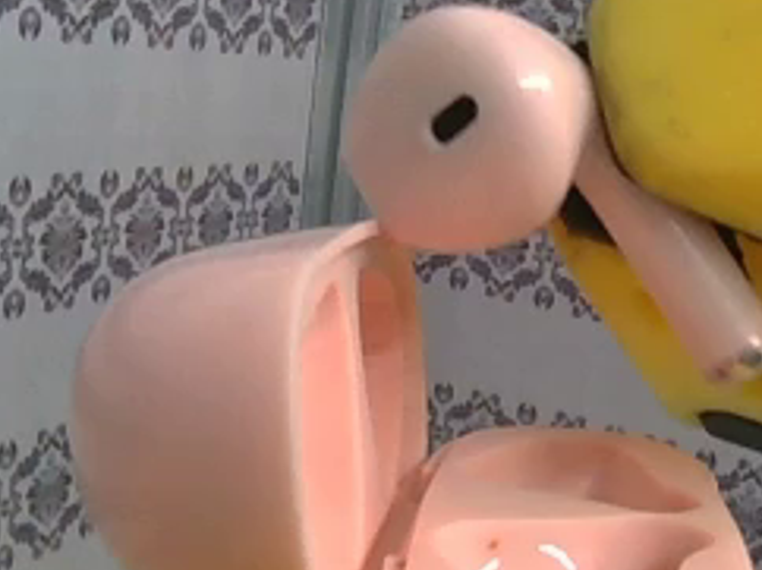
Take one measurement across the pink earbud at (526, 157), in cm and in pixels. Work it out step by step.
Real size ~ 2.6 cm
Opposite edges: (359, 85), (723, 243)
Apparent size = sqrt((723 - 359)**2 + (243 - 85)**2) = 397 px
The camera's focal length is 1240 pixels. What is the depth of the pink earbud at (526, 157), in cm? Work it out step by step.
Depth = focal length * real size / apparent size = 1240 * 2.6 / 397 = 8.1 cm
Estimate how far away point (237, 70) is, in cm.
71.7
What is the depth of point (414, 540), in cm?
7.0
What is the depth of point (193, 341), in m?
0.073
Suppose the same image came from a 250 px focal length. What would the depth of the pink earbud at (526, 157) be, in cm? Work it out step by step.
Depth = focal length * real size / apparent size = 250 * 2.6 / 397 = 1.6 cm
